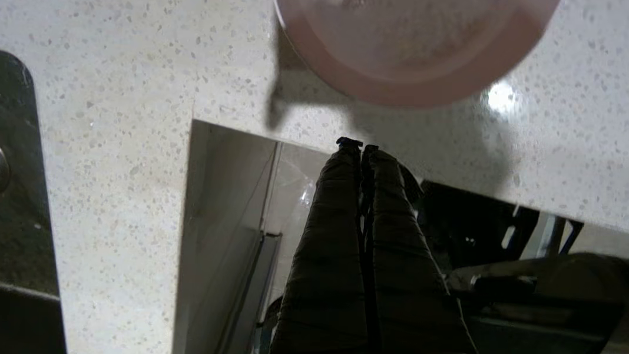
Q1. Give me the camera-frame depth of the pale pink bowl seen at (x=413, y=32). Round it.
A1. Approximately 20 cm.

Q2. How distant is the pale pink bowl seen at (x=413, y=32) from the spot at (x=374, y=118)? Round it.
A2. Approximately 5 cm.

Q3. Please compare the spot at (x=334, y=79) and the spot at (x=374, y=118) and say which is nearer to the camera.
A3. The spot at (x=334, y=79).

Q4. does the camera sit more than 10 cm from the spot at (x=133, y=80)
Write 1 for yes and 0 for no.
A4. 1

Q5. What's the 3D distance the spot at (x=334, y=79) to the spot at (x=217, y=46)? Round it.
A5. Approximately 8 cm.

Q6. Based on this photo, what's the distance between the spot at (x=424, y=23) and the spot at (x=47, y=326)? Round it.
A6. Approximately 80 cm.

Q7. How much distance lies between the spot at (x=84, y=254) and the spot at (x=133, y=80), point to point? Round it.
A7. Approximately 15 cm.

